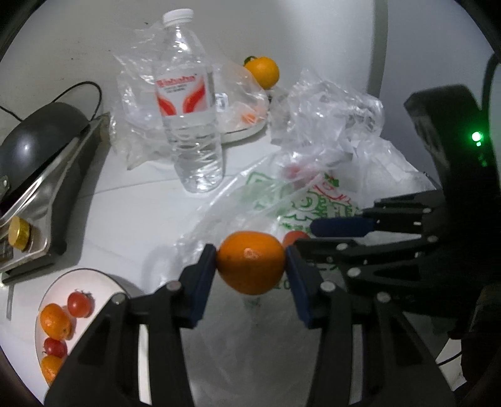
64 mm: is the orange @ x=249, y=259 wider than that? No
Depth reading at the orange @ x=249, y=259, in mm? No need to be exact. 102
